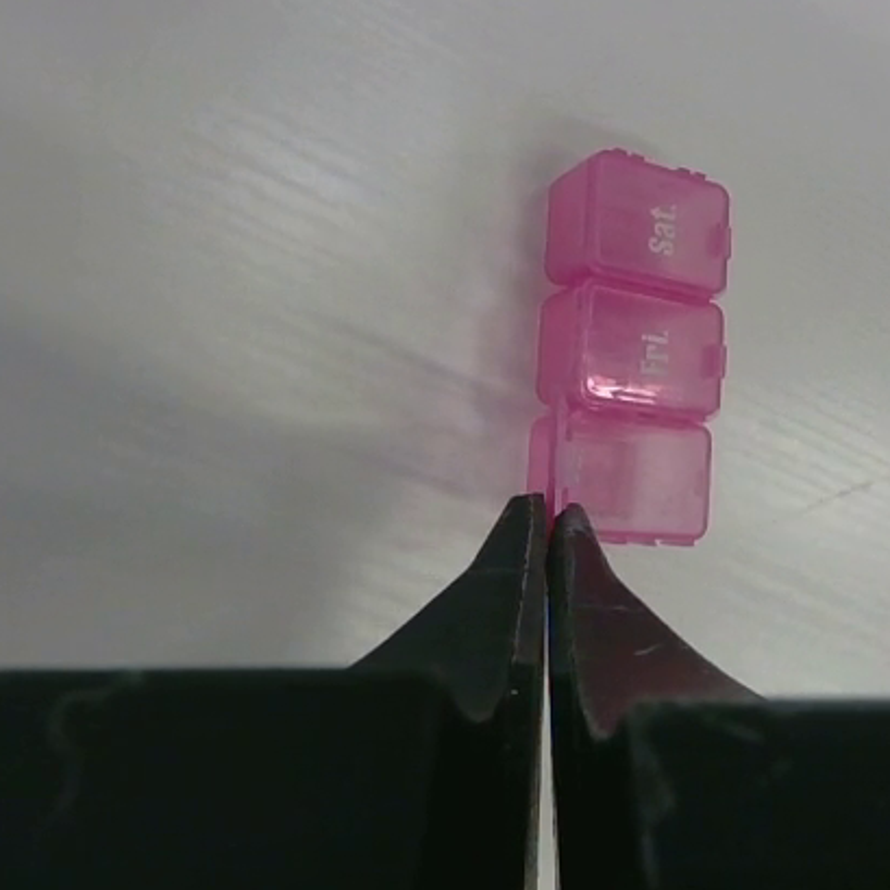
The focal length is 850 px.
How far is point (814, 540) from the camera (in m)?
0.243
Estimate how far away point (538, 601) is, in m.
0.099
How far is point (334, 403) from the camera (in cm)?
17.6
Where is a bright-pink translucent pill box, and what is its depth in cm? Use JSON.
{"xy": [632, 220], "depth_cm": 18.7}
